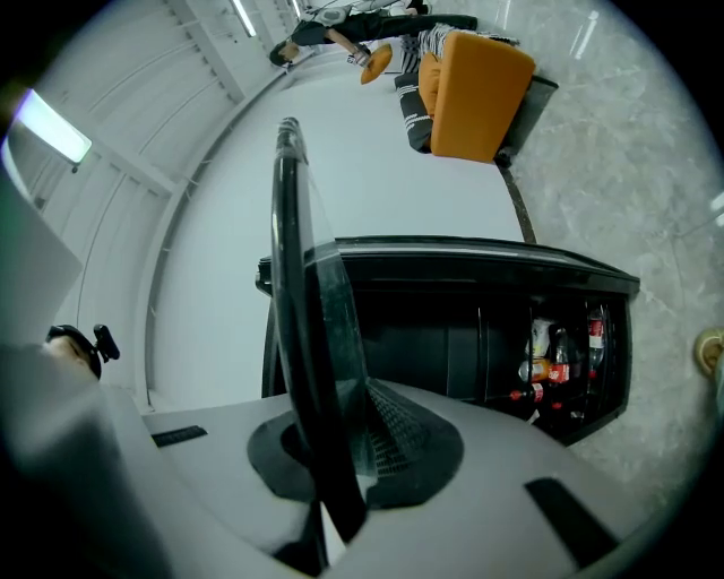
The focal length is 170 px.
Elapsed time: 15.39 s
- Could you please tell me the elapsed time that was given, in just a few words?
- 15.39 seconds
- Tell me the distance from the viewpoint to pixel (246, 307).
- 755mm.
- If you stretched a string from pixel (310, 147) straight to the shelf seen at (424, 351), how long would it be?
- 1375mm.
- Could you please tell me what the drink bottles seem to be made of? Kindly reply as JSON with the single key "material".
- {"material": "plastic"}
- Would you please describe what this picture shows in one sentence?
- A sideways fisheye view shows an open black fridge with bottles and packages at one end, with orange furniture and a person in dark clothing in the background of a white room.
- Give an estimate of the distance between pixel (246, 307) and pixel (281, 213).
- 892mm.
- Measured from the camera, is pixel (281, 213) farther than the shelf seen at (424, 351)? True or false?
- False.
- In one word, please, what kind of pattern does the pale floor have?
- Marbled
